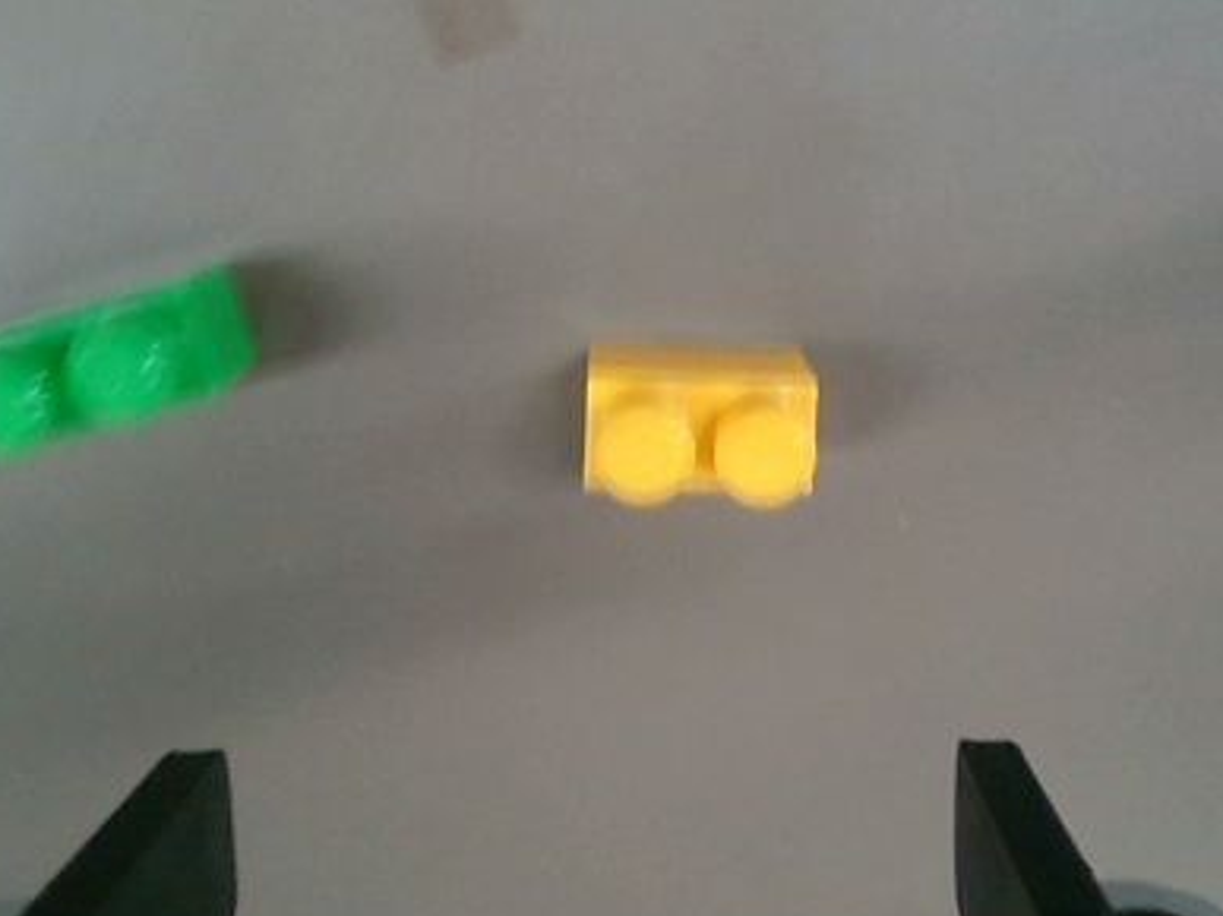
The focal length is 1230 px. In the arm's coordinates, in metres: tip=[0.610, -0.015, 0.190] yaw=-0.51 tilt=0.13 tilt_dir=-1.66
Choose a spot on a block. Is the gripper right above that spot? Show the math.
Block: at (677, 418)
Where the gripper would land: (605, 419)
Error right in the picture: about 0.019 m
Error up in the picture: about -0.001 m
Picture right, in the arm's axes = (cos(yaw), sin(yaw)) = (cos(-0.51), sin(-0.51)) = (0.873, -0.488)
Picture up, in the arm's axes = (-sin(yaw), cos(yaw)) = (0.488, 0.873)
Move = error right * picture right + error up * picture up = 0.019 * (0.873, -0.488) + (-0.001) * (0.488, 0.873) = (0.016, -0.010) m
Target = tip + move = (0.610, -0.015) + (0.016, -0.010) = (0.626, -0.025) m
Length of the move = sqrt(0.016^2 + (-0.010)^2) = 0.019 m
Lined up (within 0.02 m)? 0.019 < 0.02, so yes
